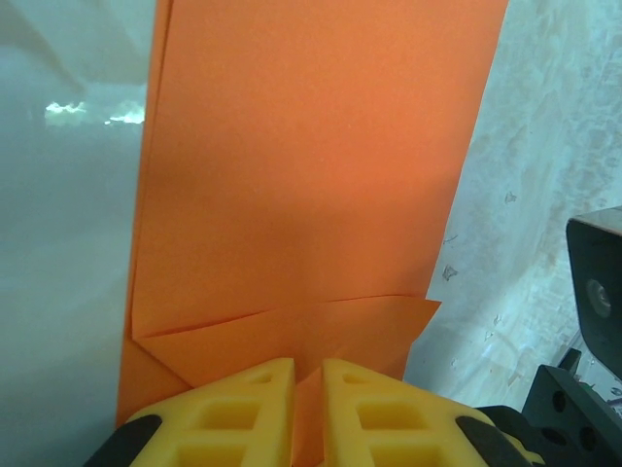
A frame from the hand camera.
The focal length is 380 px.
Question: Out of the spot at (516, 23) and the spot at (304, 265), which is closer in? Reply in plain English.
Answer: The spot at (304, 265), by the look of it.

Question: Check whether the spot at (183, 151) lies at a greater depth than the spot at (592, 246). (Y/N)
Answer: N.

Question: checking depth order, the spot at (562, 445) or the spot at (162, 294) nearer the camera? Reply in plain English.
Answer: Closer: the spot at (162, 294)

